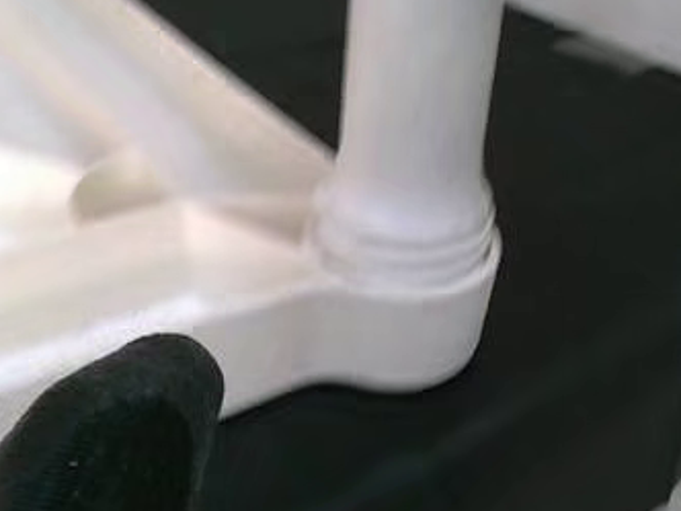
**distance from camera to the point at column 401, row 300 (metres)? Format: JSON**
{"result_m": 0.208}

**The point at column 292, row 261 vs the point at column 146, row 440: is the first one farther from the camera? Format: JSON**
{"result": true}

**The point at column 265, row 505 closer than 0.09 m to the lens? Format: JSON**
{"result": false}

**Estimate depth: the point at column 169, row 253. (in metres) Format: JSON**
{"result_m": 0.236}

